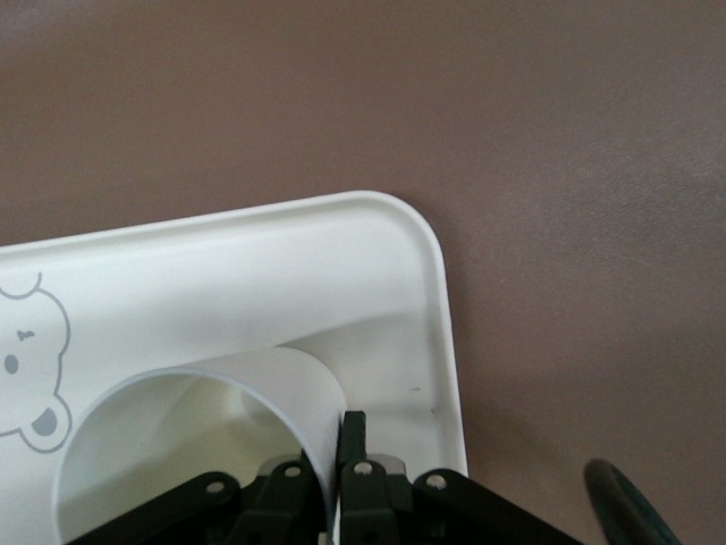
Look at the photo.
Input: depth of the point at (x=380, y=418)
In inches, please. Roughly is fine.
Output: 7 inches
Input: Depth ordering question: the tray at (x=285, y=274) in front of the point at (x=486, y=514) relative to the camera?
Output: no
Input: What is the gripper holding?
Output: The gripper's fingers are closed on the rim of a white cup.
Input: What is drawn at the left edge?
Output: A grey outline of a cartoon animal face
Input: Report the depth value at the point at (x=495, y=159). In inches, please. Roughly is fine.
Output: 7 inches
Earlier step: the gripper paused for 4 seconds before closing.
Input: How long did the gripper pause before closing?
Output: 4 seconds
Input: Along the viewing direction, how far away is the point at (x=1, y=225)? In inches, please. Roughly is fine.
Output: 9 inches
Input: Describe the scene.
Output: A white tray with rounded corners sits on a plain brown surface, with a cartoon animal drawn on it. A white cup lies tipped over the tray, and a black gripper has its fingers at the cup's rim. A dark, curved object is at the lower right.
